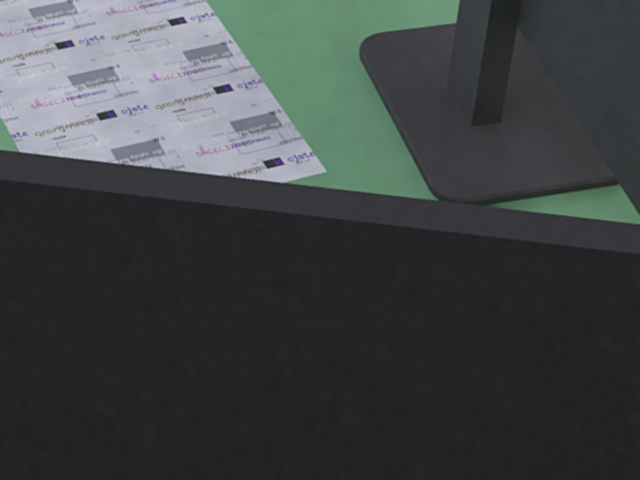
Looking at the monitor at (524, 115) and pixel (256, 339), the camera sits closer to pixel (256, 339).
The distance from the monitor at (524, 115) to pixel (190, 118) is 0.9 ft.
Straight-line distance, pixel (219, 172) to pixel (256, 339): 1.8 ft.
